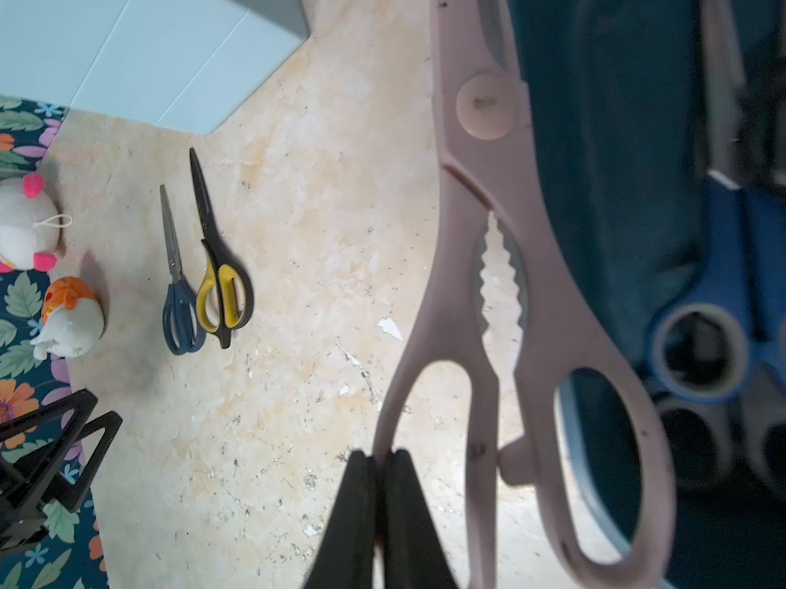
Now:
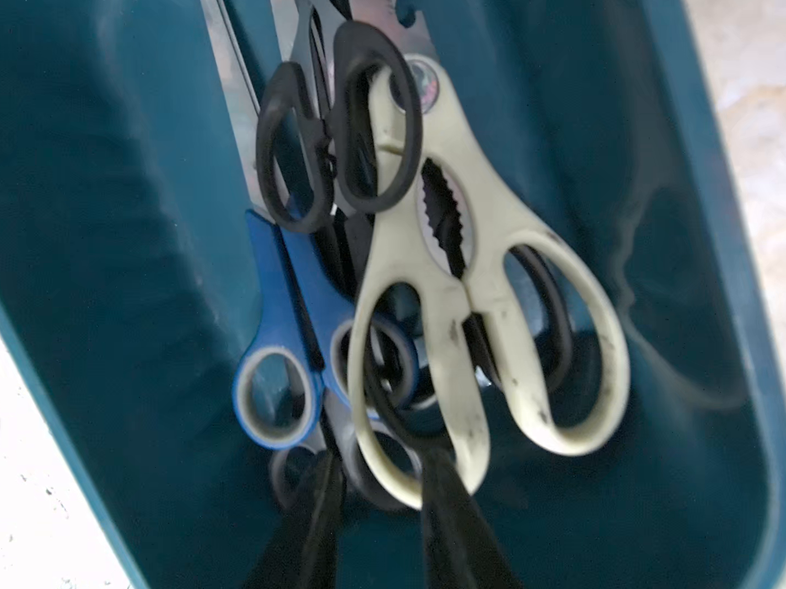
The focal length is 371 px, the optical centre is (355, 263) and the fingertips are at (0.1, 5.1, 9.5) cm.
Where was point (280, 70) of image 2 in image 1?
out of view
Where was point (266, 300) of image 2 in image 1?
[712, 260]
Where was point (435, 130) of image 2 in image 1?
out of view
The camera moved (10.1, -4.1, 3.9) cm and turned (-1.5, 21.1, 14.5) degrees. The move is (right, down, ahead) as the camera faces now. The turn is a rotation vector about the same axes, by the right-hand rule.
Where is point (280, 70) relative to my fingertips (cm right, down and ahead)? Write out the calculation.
Same point in image 1: out of view, so can't triangulate
Depth ≈ 11.7 cm
Right of the camera ≈ -2.4 cm
Down from the camera ≈ -5.7 cm
Offset = (right, down, depth) − fingertips = (-2.4, -5.7, 11.7) − (0.1, 5.1, 9.5) = (-2.5, -10.8, 2.2) cm
Between the fingers? no
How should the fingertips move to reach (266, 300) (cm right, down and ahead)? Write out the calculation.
Same point in image 1: (712, 260)
Lens distortion: small
With the camera's turn undone = (712, 260) rotated by (1.5, -21.1, -14.5) degrees = (503, 197)
Disparity in x = 503 − 266 = 237 px
Pixels from centre = 503 − 355 = 148 px
Depth = (focal length × move right − pixels from centre × move ahead) ÷ disparity = (371 × 10.1 − 148 × 3.9) ÷ 237 = (3747.1 − 577.2) ÷ 237 = 3169.9 ÷ 237 = 13.4 cm
Right of the camera = (x − centre x) × depth ÷ focal length = (266 − 355) × 13.4 ÷ 371 = -3.2 cm
Down from the camera = (y − centre y) × depth ÷ focal length = (300 − 263) × 13.4 ÷ 371 = 1.3 cm
Offset = (right, down, depth) − fingertips = (-3.2, 1.3, 13.4) − (0.1, 5.1, 9.5) = (-3.3, -3.8, 3.9) cm
Between the fingers? no
